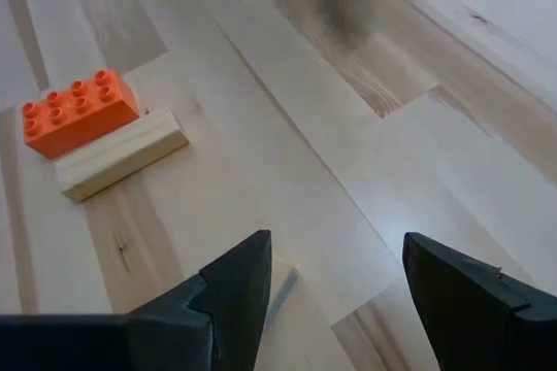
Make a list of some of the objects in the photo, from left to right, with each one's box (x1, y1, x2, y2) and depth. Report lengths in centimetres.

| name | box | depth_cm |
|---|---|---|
| orange toy brick | [22, 70, 139, 160] | 20.4 |
| wooden block | [55, 107, 189, 202] | 19.1 |

